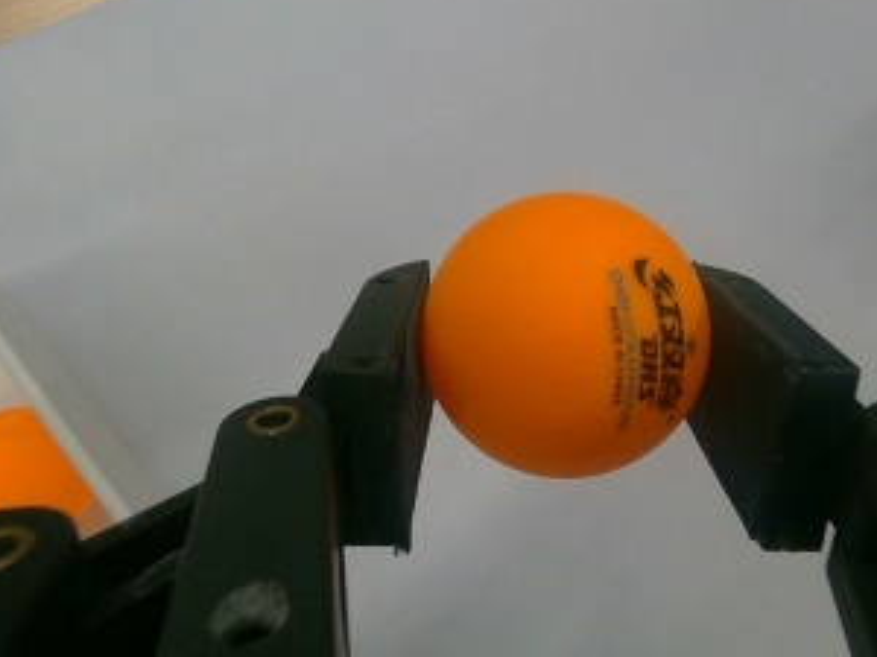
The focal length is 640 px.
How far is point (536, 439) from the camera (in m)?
0.085
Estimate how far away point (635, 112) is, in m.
0.326
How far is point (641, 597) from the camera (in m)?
0.231
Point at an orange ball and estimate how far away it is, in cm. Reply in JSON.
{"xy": [565, 319], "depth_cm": 8.2}
